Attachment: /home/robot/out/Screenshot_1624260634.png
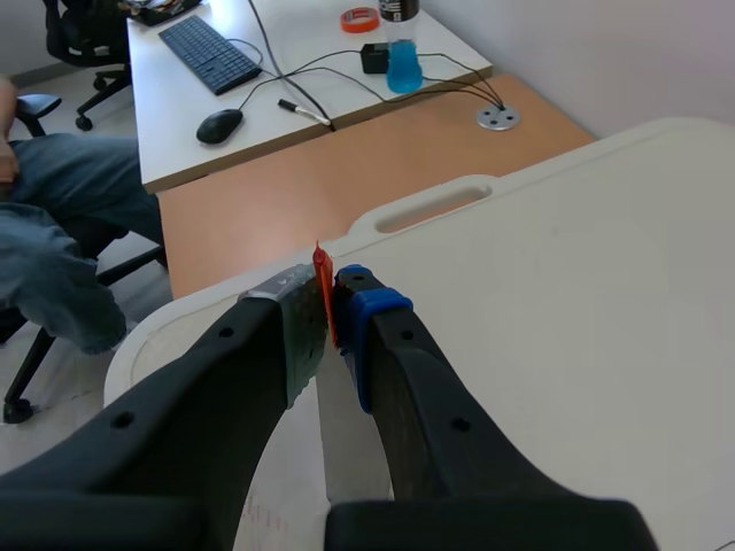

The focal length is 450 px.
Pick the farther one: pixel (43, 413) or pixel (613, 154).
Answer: pixel (43, 413)
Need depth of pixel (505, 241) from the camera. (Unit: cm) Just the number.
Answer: 33.0
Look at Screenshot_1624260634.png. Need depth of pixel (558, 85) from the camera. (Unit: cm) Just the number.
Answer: 74.8
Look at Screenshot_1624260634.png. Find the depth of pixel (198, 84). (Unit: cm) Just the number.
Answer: 96.0
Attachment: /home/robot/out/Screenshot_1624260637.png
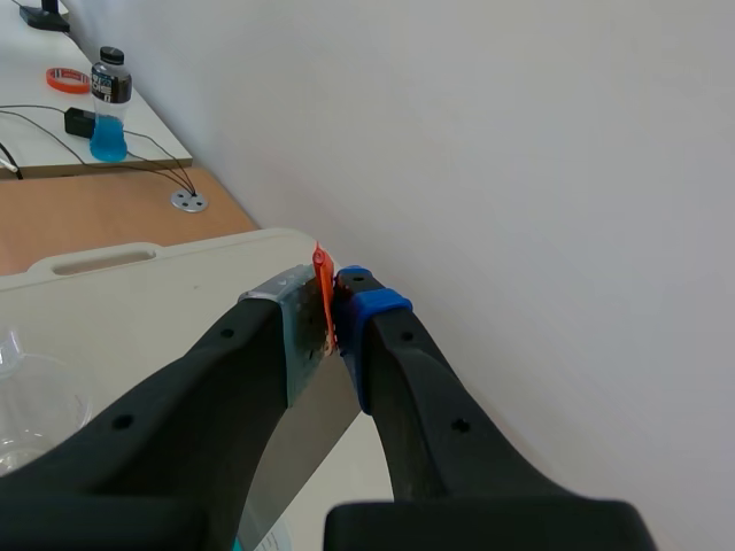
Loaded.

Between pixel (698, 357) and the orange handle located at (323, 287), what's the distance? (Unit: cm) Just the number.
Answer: 52.3
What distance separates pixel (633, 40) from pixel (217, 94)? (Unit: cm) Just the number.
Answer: 79.7
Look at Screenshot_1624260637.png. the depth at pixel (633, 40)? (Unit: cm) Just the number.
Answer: 45.5
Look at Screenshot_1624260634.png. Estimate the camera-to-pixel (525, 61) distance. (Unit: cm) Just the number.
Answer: 80.3
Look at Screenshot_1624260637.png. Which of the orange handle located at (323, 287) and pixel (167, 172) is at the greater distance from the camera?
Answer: pixel (167, 172)
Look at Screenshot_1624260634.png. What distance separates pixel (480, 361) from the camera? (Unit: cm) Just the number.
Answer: 27.7
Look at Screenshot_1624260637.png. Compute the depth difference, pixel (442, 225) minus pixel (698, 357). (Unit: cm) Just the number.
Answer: 17.7
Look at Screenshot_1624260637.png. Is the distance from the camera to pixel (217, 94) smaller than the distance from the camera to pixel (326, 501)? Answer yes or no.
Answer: No.
